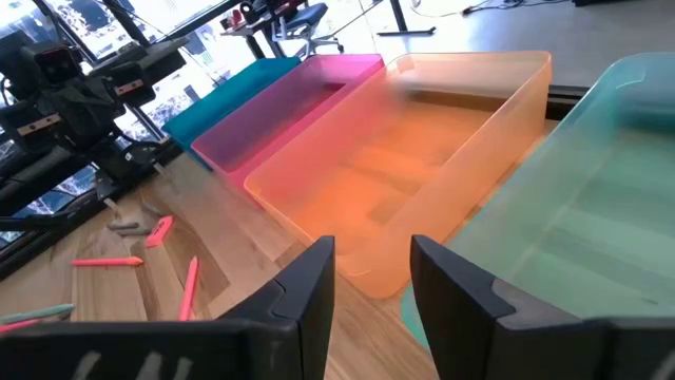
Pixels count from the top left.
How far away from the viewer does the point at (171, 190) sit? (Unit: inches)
About 22.8 inches
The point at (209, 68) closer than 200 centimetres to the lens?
Nope
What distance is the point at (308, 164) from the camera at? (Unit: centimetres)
About 38.9 centimetres
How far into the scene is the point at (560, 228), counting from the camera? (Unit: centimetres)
About 24.3 centimetres
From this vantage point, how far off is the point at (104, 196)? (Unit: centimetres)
About 62.7 centimetres
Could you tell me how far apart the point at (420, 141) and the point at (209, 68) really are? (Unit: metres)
About 3.654 metres
